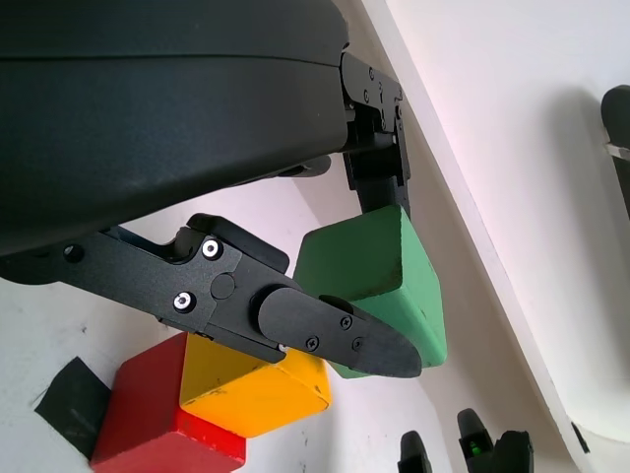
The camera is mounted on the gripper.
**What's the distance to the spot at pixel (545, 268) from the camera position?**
Close to 0.848 m.

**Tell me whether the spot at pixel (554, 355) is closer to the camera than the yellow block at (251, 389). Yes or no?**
no

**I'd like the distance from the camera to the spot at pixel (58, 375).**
It's 0.161 m away.

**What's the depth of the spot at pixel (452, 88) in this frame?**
It's roughly 0.713 m from the lens.

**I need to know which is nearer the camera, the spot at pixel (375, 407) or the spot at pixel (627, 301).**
Should be the spot at pixel (375, 407).

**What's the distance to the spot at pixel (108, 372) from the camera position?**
It's 0.183 m away.

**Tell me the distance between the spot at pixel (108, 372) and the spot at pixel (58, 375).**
About 0.025 m.

